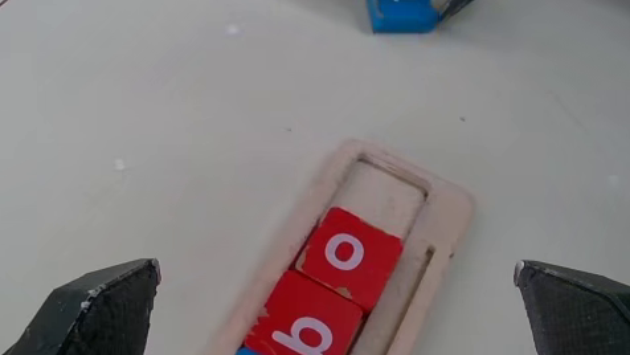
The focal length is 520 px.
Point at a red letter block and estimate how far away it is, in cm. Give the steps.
Position in the image: (348, 254)
Edge pixels: (310, 237), (388, 277)
Span in pixels = sqrt((388 - 310)^2 + (277 - 237)^2) = 88 px
True span: about 3.1 cm
Depth = focal length * true span / span in pixels = 520 * 3.1 / 88 = 18.3 cm
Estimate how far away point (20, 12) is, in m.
0.22
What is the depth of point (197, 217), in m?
0.19
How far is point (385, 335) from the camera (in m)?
0.18
